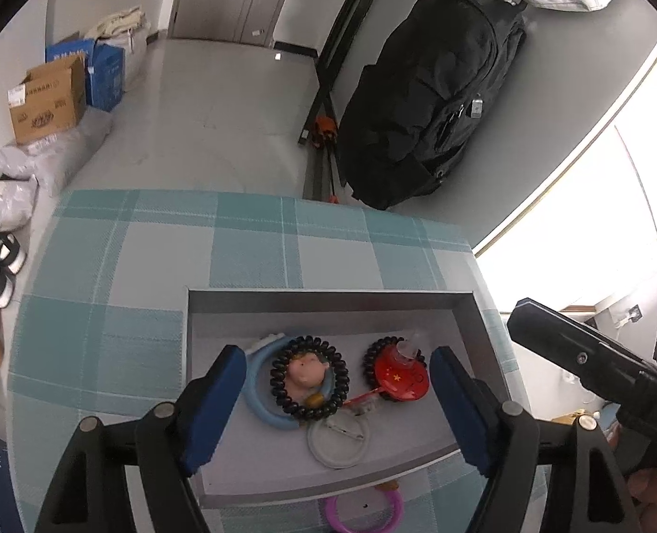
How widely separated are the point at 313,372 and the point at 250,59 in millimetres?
2059

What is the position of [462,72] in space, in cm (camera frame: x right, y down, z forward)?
(18.0, -26.8, 30.1)

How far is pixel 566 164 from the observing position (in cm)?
27.3

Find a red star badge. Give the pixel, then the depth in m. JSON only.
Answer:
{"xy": [400, 375], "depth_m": 0.186}

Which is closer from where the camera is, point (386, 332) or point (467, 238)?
point (386, 332)

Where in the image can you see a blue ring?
(255,396)

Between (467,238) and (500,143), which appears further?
(467,238)

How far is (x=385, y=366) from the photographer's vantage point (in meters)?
0.188

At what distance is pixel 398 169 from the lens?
0.460 meters

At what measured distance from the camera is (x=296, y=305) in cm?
15.4

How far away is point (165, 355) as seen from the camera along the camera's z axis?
155 mm

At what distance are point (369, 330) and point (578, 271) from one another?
0.756 metres

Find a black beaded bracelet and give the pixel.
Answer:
(309,382)

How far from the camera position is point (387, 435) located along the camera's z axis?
0.558 ft

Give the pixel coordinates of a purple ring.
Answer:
(364, 517)

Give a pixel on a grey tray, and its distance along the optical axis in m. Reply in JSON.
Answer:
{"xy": [327, 296], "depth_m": 0.153}

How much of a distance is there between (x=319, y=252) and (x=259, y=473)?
17.6cm

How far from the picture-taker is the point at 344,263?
248 mm

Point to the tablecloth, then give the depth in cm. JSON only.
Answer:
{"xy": [252, 248], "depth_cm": 22.4}

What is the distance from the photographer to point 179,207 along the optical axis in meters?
0.219

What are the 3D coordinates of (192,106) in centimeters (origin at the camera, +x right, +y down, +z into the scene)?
(-58.9, -69.5, 101.9)

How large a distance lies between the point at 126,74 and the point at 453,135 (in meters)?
1.382

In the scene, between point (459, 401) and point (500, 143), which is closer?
point (459, 401)
